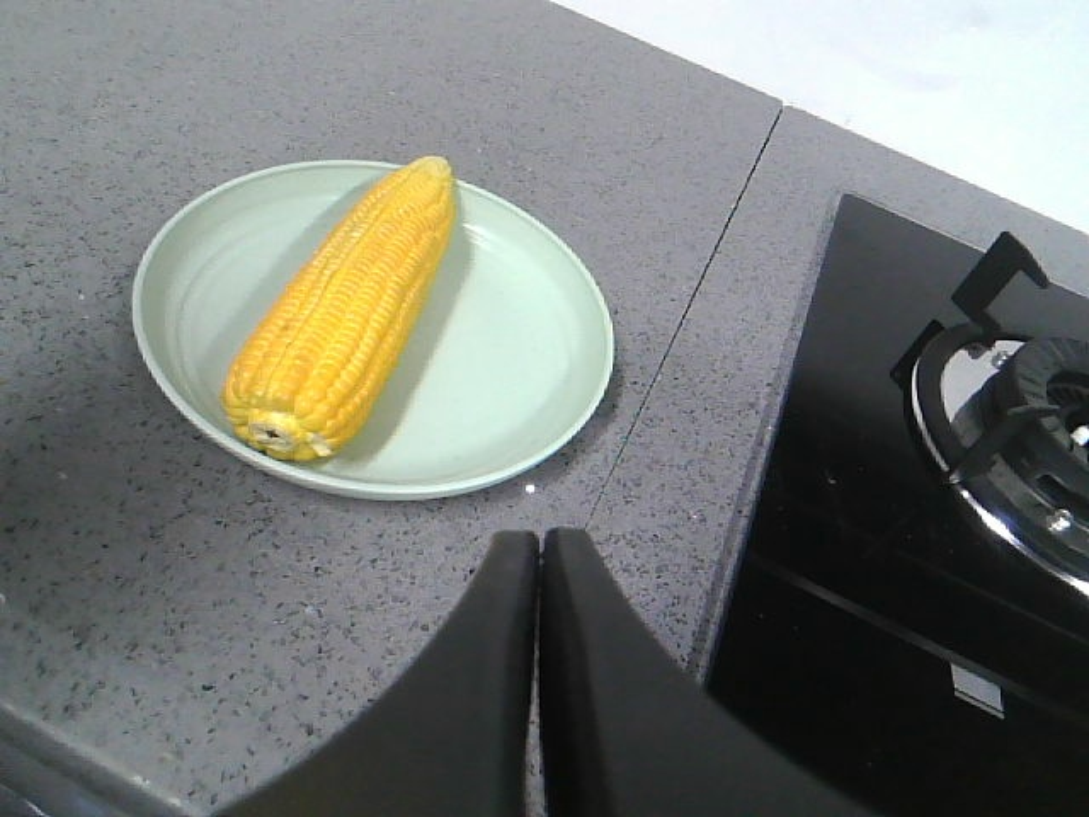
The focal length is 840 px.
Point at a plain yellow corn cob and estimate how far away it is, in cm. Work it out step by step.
Position in the image: (308, 375)
Endpoints: (299, 270), (406, 341)
Span in pixels = sqrt((406 - 299)^2 + (341 - 270)^2) = 128 px
Actual span ≈ 4.9 cm
Depth = focal length * actual span / span in pixels = 840 * 4.9 / 128 = 32.2 cm
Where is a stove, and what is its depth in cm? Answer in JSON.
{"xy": [906, 634], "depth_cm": 32.4}
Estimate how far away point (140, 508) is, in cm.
28.1
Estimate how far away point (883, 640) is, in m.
0.320
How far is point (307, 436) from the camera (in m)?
0.297
